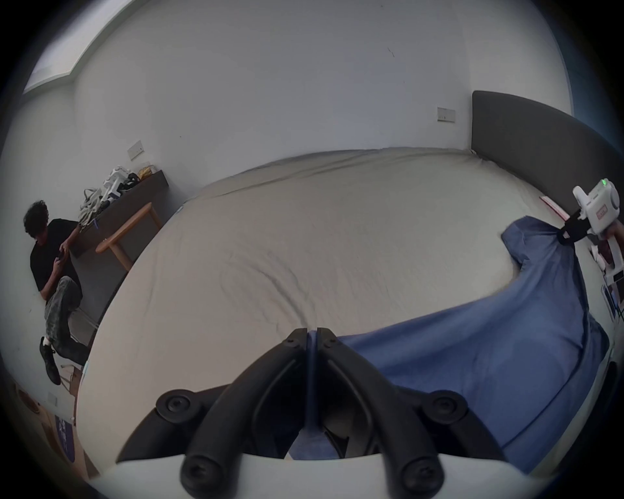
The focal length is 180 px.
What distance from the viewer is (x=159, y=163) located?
0.916 m

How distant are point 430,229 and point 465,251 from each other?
0.325 feet

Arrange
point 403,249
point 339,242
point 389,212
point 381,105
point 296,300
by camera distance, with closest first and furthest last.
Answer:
point 296,300 → point 403,249 → point 339,242 → point 389,212 → point 381,105

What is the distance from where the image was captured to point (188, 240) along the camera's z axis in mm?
534

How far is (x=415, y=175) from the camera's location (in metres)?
0.617

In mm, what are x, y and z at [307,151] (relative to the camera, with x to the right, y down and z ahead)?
(-27, -600, 1015)

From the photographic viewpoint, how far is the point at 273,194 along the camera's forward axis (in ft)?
2.169

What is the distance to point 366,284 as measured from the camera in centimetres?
30.1

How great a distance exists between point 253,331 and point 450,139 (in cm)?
158.1

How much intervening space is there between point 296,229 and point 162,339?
0.400 metres

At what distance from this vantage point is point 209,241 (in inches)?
19.48

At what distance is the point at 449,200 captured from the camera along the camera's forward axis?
1.491ft

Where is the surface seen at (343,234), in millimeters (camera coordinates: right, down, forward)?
(69, -36, 412)

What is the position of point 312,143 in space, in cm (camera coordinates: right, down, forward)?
(0.0, -63.7, 98.6)

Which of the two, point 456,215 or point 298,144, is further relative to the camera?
point 298,144

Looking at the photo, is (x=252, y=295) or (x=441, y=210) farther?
(x=441, y=210)

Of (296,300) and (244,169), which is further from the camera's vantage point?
(244,169)

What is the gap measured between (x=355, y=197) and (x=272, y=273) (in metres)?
0.346

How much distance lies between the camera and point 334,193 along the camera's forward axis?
0.584 meters

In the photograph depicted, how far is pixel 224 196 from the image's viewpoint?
778 millimetres

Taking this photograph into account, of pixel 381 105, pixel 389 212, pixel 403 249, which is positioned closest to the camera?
pixel 403 249

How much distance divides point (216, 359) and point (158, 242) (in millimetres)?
636

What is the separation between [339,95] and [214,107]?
2.398ft
